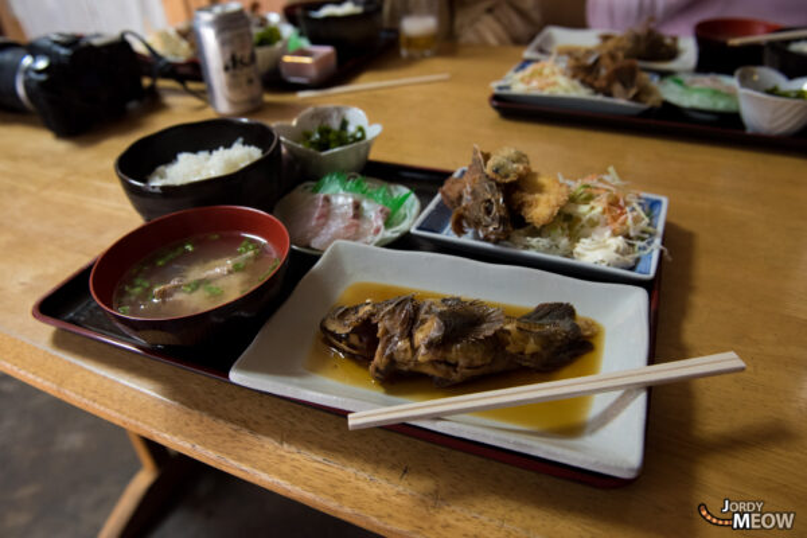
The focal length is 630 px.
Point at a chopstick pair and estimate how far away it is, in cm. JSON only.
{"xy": [552, 392], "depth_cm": 28.9}
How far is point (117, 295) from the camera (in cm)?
36.5
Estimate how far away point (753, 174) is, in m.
0.523
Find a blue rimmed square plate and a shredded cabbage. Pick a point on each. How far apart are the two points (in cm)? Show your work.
Blue rimmed square plate: pixel (540, 260), depth ≈ 39.9 cm
Shredded cabbage: pixel (595, 225), depth ≈ 42.5 cm
Gap across the image ≈ 4.9 cm
Depth gap = 42.5 - 39.9 = 2.6 cm
Total distance = sqrt(gap across the image^2 + depth gap^2) = sqrt(4.9^2 + 2.6^2) = 5.5 cm
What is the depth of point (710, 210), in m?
0.479
